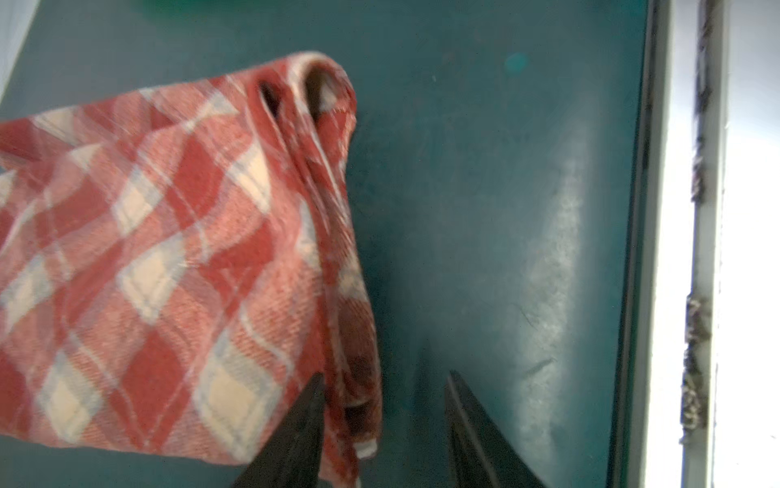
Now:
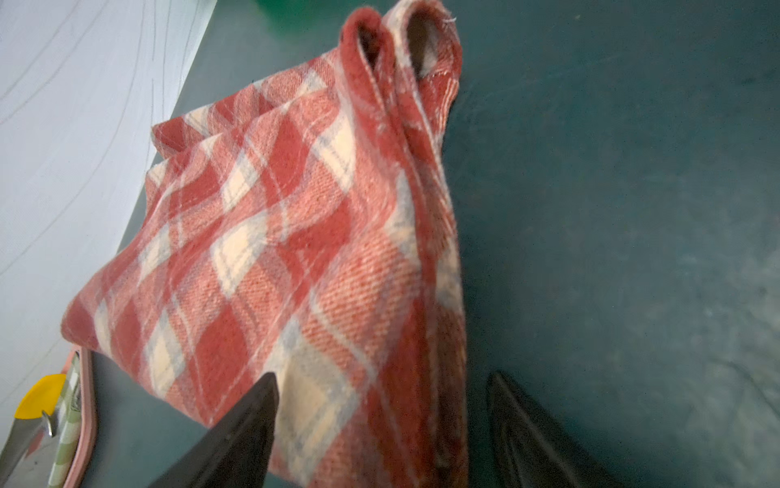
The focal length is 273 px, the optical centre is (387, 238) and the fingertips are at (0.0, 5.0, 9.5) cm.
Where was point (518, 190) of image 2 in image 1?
[403, 205]
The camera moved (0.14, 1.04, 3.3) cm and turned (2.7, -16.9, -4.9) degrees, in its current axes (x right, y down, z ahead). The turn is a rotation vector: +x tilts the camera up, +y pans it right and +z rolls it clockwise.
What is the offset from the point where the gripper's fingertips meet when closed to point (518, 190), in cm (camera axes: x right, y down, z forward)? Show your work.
In image 1: (403, 205)
Lens distortion: small
Corrected for the turn = (403, 205) rotated by (-2.7, 16.9, 4.9) degrees = (490, 222)
Disparity in y = 222 - 190 = 32 px
Pixels from centre = 222 - 238 = -16 px
Depth = (focal length * move down - pixels from centre * move ahead) / disparity = (273 * 1.04 - (-16) * 3.3) / 32 = (283.92 - (-52.8)) / 32 = 336.72 / 32 = 10.5 cm
Right of the camera ≈ 5.1 cm
Down from the camera ≈ -1.7 cm
From the fingertips = (right, down, depth) - fingertips = (5.1, -1.7, 10.5) - (0.0, 5.0, 9.5) = (5.1, -6.7, 1.0) cm
Would closing now pinch that exact spot? no
